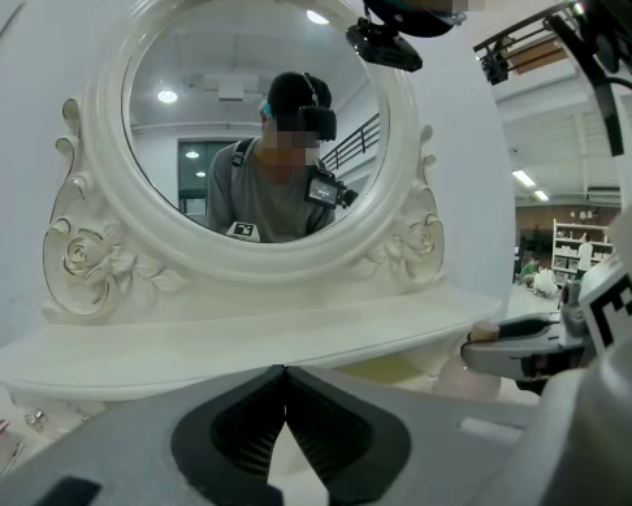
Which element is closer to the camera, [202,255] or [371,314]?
[202,255]

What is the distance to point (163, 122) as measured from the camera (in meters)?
2.899

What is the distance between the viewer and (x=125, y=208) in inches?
6.25

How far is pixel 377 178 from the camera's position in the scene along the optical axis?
318 mm

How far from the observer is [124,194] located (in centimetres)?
15.7

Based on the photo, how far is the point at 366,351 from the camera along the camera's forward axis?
0.169 meters

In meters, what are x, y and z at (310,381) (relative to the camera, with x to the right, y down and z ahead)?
(-0.001, 0.060, 0.080)

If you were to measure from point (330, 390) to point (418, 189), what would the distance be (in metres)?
0.352

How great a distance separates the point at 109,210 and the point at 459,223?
25.35 inches

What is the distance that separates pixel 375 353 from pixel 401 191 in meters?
0.250

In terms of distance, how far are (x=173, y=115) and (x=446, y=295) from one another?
4977mm

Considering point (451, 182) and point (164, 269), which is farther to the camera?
point (451, 182)

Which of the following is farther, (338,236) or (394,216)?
(394,216)

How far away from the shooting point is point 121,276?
0.167 m

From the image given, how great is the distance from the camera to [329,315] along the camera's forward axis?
0.252m

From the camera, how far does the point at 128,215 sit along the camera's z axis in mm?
161

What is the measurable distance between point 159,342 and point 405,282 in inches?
14.62

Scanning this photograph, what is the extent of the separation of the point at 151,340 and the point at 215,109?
15.425ft

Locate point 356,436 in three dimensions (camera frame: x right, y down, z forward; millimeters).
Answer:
(16, 61, 51)

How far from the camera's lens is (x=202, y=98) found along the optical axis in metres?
3.077

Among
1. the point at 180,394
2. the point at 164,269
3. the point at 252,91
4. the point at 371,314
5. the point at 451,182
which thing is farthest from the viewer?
the point at 252,91

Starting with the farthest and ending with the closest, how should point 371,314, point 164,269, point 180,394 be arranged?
point 371,314 > point 164,269 > point 180,394

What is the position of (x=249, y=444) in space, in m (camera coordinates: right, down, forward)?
(-0.026, 0.082, 0.058)
